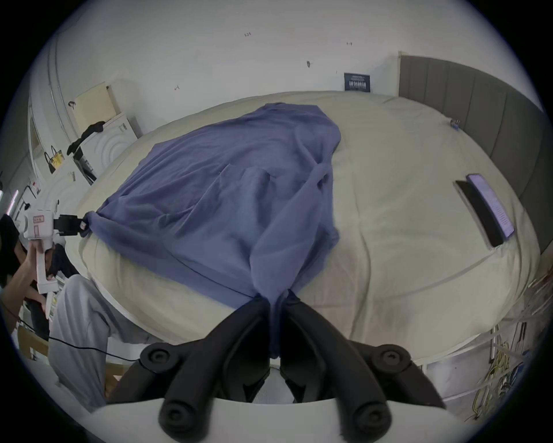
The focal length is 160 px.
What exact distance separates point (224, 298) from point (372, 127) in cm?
43.2

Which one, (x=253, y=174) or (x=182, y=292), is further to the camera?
(x=253, y=174)

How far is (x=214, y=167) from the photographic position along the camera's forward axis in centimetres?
27.4

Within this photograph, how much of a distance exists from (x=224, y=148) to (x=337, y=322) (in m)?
0.358

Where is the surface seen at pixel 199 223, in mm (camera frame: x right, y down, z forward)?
(-100, 3, 197)

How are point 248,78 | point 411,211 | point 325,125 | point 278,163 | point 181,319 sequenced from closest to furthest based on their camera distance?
point 181,319, point 411,211, point 278,163, point 325,125, point 248,78

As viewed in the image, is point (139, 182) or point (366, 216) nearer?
point (366, 216)

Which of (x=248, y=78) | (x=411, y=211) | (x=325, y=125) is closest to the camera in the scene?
(x=411, y=211)

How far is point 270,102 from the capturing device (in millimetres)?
584

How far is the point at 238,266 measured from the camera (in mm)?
149

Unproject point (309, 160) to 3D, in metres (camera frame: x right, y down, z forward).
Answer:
(0.049, -0.092, 0.233)

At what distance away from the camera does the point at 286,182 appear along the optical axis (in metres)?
0.215

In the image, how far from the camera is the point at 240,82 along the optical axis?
0.829 m

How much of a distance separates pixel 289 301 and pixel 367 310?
78 mm

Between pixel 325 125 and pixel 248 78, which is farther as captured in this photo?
pixel 248 78

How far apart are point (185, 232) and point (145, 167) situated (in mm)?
378

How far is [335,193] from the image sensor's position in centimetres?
19.7

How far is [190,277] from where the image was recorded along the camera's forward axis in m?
0.158

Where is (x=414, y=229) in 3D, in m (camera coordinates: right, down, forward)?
(0.159, 0.009, 0.145)

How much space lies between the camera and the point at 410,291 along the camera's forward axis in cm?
10.9

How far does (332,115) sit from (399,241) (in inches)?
15.16

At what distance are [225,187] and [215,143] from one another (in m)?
0.199

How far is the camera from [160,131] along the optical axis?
0.801 meters
